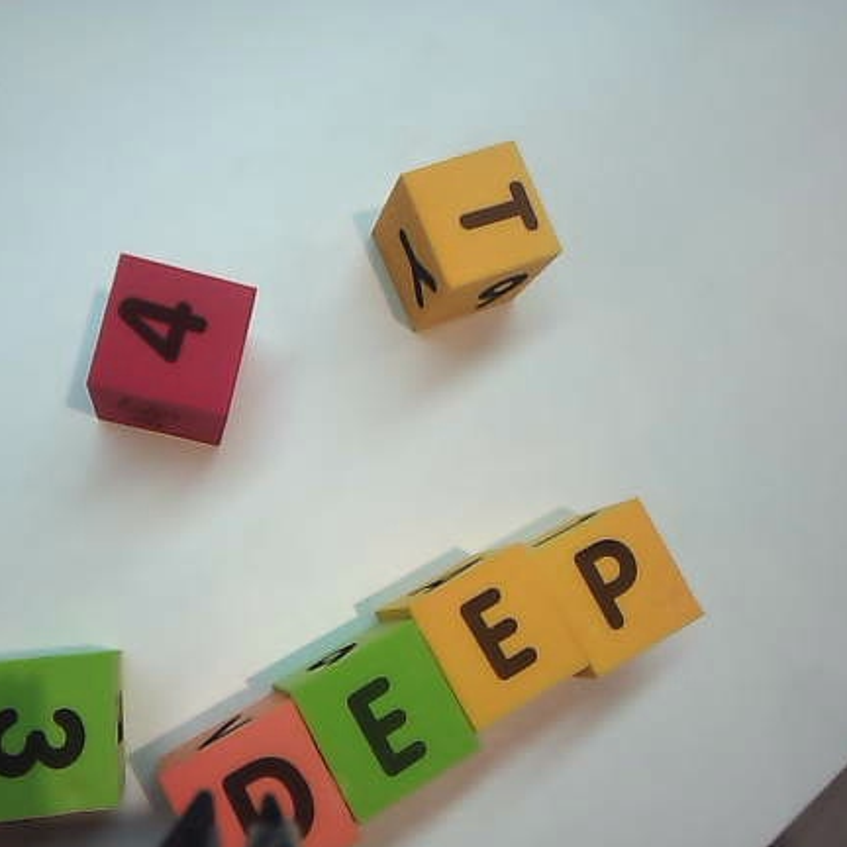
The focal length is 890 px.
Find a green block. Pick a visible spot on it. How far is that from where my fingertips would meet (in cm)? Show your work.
Where the fingertips would meet: pixel (235, 829), depth ~ 9.5 cm
Green block: pixel (387, 720), depth ~ 30.6 cm
Ahead = object depth - fingertip depth = 30.6 - 9.5 = 21.1 cm
Right of the fingertips ~ 3.1 cm
Down from the fingertips ~ 4.7 cm
Total distance = sqrt(ahead**2 + right**2 + down**2) = sqrt(21.1**2 + 3.1**2 + 4.7**2) = 21.8 cm
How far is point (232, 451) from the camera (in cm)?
36.4
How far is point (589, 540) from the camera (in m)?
0.331
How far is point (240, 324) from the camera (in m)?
0.323
